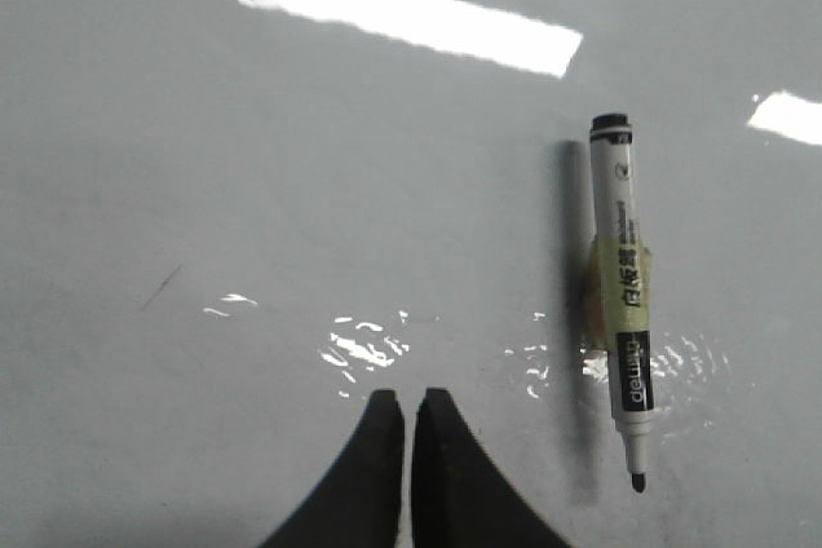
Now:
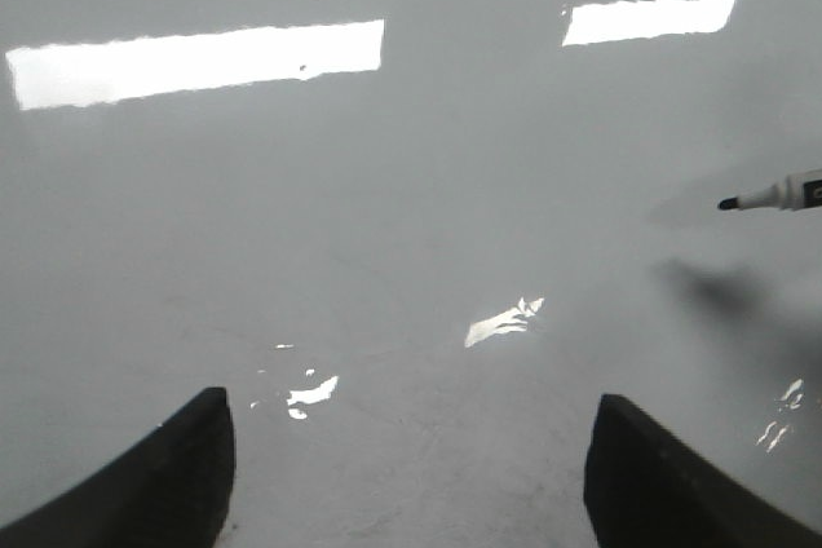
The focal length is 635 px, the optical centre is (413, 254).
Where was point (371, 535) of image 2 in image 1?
[527, 361]
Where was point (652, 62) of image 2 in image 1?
out of view
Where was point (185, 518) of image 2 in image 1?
on the gripper
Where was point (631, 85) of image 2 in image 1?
out of view
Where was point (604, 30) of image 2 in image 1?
out of view
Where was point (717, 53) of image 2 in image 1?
out of view
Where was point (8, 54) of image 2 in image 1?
out of view
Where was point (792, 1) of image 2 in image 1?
out of view
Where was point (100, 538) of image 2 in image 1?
on the gripper
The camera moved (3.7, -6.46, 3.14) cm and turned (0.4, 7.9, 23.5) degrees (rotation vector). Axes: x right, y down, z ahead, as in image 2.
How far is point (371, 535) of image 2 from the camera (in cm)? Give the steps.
Match in image 1: (527, 361)
Lens distortion: small
Without the rotation = (527, 361) rotated by (-0.4, -7.9, -23.5) degrees = (474, 327)
Shift in y = 327 − 535 = -208 px
Pixels from centre = 327 − 254 = 73 px
Depth = (focal length × move down − pixels from centre × move ahead) ÷ shift = (635 × (-6.46) − 73 × 3.14) ÷ (-208) = (-4102.1 − 229.22) ÷ (-208) = -4331.32 ÷ (-208) = 20.8 cm
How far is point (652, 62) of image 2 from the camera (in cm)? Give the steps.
Match in image 1: out of view, so can't triangulate
Depth by eye ≈ 32.6 cm
